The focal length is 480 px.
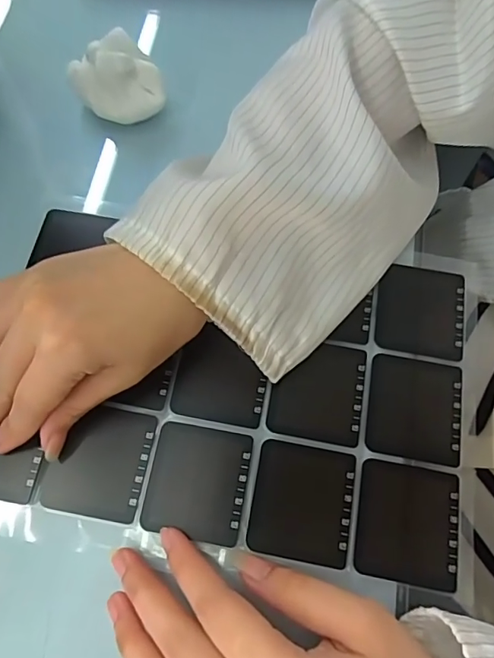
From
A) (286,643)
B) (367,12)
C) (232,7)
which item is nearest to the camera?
(286,643)

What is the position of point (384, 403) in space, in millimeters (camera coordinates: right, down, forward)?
(75, 41, 262)

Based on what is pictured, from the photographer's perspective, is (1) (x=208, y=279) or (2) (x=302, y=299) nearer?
(1) (x=208, y=279)

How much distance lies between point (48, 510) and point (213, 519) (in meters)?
0.083

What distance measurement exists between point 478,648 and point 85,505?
0.600 ft

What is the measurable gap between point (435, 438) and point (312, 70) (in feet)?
0.677

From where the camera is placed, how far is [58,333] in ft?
0.637

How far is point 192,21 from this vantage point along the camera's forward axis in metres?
0.419

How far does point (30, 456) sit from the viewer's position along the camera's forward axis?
242 mm

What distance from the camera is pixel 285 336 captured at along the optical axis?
0.244m

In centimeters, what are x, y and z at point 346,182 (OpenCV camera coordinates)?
(4.9, -7.2, 24.1)

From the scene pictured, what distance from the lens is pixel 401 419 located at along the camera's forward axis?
25.9 cm

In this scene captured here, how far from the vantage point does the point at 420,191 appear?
0.947 ft

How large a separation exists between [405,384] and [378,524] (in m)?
0.076

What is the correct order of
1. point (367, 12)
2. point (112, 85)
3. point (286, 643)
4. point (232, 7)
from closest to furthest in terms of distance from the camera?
point (286, 643) < point (367, 12) < point (112, 85) < point (232, 7)

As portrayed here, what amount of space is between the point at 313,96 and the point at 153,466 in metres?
0.210

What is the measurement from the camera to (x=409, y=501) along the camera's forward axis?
242 mm

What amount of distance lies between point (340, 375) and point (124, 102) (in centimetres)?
22.5

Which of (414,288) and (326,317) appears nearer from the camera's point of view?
(326,317)

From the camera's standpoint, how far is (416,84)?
26.9 cm

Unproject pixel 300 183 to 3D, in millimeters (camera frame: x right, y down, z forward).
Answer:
(26, -70, 234)

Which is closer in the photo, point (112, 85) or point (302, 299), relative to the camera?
point (302, 299)

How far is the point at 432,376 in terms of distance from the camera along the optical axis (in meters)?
0.268
